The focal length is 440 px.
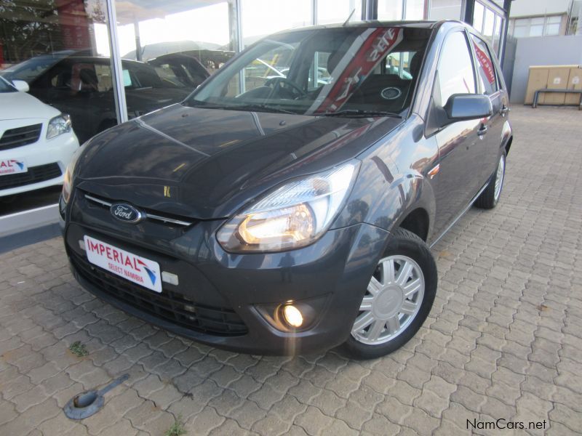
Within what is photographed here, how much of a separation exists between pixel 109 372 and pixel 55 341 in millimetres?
486

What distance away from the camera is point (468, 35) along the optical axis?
3363mm

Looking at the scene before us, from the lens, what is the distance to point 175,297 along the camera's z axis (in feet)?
6.09

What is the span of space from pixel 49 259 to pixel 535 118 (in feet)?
44.3

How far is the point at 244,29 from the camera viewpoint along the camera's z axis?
20.5ft

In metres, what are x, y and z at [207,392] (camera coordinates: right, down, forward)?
(-0.39, 0.82, 2.08)

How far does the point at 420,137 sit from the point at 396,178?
0.41 metres

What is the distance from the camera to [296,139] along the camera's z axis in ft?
6.88

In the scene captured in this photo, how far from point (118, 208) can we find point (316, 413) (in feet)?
4.11

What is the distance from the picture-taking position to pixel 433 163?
2416 millimetres

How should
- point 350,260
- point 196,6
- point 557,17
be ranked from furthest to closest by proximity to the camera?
point 557,17 → point 196,6 → point 350,260

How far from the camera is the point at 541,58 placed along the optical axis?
1748cm

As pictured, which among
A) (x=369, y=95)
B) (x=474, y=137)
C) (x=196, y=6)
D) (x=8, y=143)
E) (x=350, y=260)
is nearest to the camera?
(x=350, y=260)

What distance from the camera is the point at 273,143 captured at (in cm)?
208

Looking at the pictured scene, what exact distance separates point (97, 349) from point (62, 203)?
800 mm

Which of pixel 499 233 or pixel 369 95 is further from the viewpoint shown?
pixel 499 233

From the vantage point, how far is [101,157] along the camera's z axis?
7.36 feet

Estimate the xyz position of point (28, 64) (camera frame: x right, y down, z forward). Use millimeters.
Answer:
(-3081, -1808, 5188)

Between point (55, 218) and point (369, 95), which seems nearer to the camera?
point (369, 95)

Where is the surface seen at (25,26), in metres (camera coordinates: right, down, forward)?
(-3.16, -2.28, 5.25)

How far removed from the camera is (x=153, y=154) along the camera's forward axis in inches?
84.3

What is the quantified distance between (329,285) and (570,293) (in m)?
2.20

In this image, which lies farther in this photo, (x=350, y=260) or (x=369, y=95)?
(x=369, y=95)
